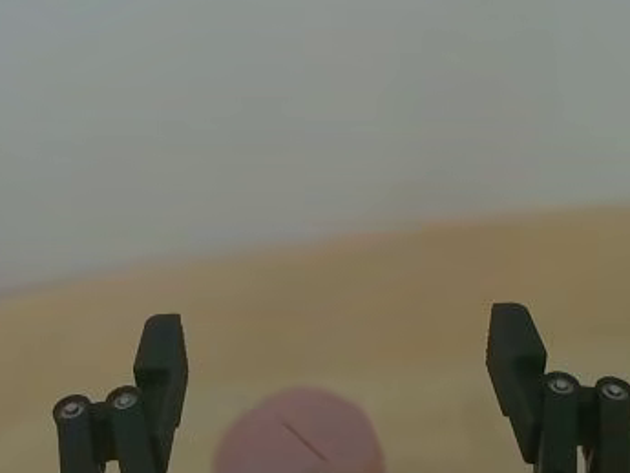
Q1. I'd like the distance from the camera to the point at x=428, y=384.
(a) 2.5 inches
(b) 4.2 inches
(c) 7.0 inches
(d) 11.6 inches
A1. (d)

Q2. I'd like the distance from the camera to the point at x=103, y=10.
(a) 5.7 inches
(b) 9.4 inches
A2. (b)

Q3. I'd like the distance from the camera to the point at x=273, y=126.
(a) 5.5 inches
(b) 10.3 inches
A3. (b)

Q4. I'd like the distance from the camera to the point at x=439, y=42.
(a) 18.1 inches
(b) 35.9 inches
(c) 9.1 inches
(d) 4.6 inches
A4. (c)

